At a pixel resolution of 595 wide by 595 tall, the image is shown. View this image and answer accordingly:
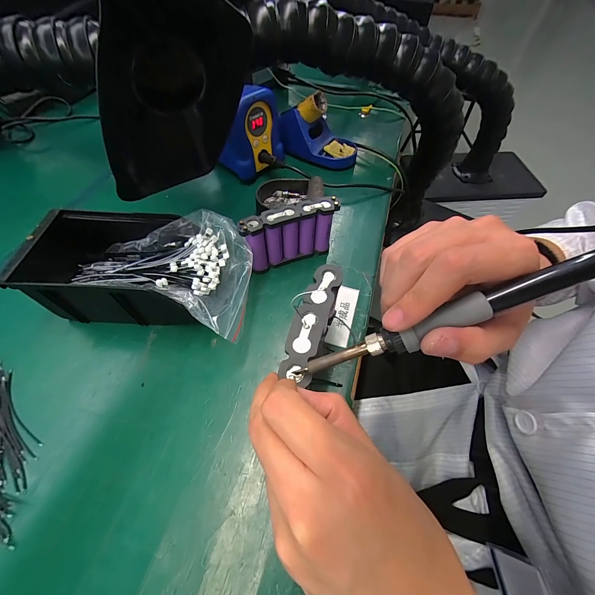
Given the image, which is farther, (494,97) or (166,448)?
(494,97)

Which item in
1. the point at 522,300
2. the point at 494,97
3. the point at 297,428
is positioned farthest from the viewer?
the point at 494,97

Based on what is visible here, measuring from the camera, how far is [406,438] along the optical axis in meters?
0.359

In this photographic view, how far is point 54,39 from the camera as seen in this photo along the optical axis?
351 millimetres

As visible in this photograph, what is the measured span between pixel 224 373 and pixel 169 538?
0.430ft

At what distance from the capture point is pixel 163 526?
8.56 inches

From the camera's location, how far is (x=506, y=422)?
0.276 meters

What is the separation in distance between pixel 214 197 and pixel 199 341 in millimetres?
299

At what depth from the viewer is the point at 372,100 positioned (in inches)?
25.28

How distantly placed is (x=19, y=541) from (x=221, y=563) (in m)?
0.157

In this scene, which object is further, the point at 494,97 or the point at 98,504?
the point at 494,97

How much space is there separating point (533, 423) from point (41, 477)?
1.412 feet

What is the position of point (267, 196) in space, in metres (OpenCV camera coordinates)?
(-0.048, -0.160, 0.440)

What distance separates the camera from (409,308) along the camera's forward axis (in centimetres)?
14.6

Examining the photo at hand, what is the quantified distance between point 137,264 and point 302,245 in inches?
7.78

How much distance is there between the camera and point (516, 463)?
279 millimetres

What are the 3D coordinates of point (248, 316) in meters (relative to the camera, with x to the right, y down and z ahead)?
(-0.057, 0.022, 0.324)

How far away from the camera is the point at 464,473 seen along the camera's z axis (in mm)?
334

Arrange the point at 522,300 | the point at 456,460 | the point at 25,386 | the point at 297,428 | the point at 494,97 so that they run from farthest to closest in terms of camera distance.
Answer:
the point at 494,97, the point at 456,460, the point at 25,386, the point at 522,300, the point at 297,428

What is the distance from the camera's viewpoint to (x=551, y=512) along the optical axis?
8.46 inches

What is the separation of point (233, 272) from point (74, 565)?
0.865 feet

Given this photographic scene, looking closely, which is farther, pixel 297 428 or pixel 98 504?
pixel 98 504

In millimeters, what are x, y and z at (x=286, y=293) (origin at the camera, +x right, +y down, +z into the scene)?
(-13, -4, 340)
